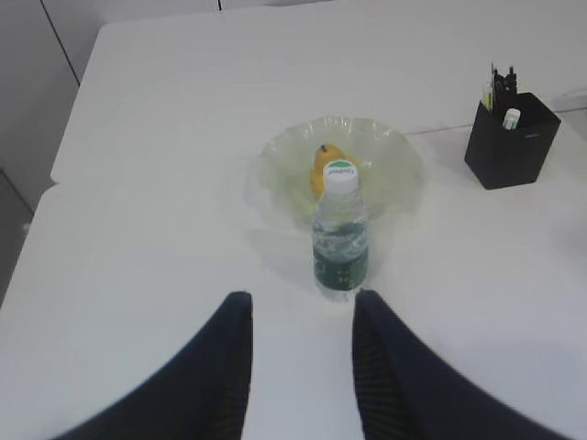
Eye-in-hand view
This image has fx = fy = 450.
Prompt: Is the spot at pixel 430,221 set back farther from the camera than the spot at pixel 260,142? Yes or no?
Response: no

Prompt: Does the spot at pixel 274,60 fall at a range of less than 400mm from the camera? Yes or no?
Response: no

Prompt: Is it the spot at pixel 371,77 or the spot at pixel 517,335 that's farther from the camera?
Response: spot at pixel 371,77

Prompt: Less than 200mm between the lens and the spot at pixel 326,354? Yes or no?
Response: no

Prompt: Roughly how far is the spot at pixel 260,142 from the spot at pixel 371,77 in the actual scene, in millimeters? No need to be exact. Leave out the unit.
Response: 275

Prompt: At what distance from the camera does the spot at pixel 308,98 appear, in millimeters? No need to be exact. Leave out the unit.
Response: 822

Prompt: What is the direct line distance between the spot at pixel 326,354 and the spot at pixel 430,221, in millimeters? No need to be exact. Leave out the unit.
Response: 232

